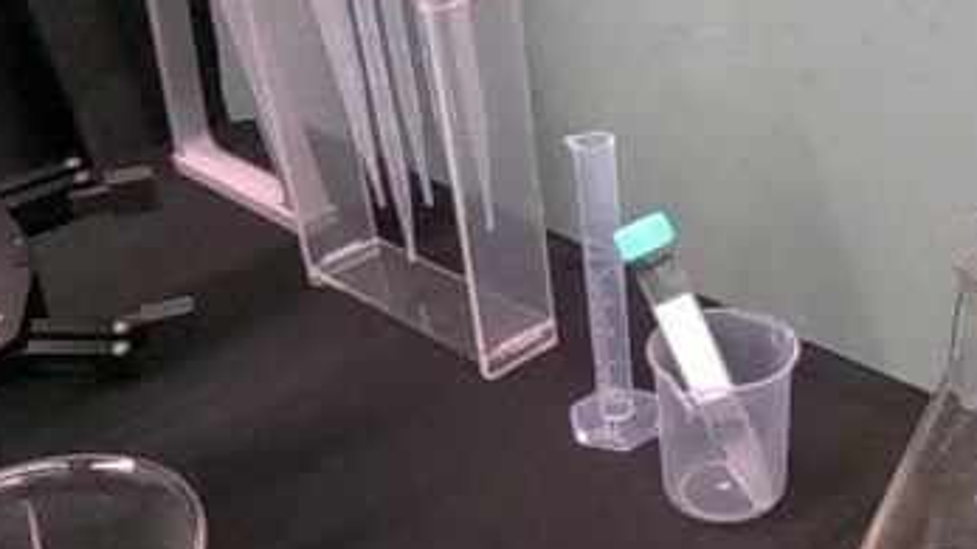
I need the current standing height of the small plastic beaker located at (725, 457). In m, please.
0.068
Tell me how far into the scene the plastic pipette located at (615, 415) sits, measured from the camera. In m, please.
0.498
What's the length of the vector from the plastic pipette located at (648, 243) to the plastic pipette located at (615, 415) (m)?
0.108
